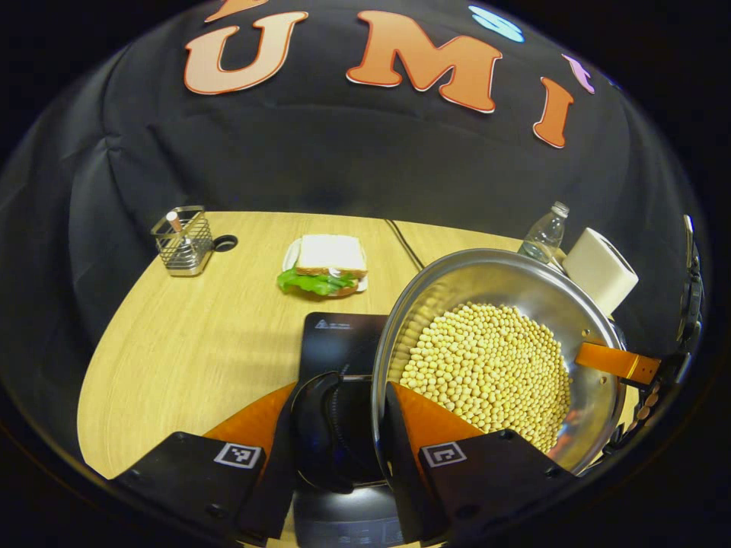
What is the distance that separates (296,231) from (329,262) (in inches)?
7.47

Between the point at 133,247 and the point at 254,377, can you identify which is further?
the point at 133,247

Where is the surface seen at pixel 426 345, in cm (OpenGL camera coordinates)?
(5.4, -6.8, -19.6)

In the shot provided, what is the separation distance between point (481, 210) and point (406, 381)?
631mm

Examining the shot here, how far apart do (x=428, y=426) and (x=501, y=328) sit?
0.18 m

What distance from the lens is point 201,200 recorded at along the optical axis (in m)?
0.53

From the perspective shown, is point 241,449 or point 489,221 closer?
point 241,449

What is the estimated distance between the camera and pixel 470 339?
20.7 cm

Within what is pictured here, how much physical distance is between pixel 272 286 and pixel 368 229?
11.35 inches

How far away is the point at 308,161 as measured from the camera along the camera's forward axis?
19.74 inches

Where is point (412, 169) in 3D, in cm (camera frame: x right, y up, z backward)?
(12.1, 28.9, -53.9)

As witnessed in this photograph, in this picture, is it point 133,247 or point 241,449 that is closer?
point 241,449

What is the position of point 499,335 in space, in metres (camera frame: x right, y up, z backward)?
(0.140, -0.070, -0.216)

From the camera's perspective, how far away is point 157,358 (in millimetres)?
215

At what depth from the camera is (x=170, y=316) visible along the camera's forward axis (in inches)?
10.71

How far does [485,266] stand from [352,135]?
1.465 ft

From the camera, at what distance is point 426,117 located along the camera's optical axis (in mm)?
432

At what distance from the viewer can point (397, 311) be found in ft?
0.47

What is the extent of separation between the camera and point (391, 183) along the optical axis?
1.850ft

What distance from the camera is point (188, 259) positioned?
320mm

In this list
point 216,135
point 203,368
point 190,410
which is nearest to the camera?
point 190,410

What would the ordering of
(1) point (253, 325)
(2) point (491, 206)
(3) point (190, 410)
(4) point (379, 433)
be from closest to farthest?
1. (4) point (379, 433)
2. (3) point (190, 410)
3. (1) point (253, 325)
4. (2) point (491, 206)

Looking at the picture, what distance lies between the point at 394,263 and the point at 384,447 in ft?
1.34
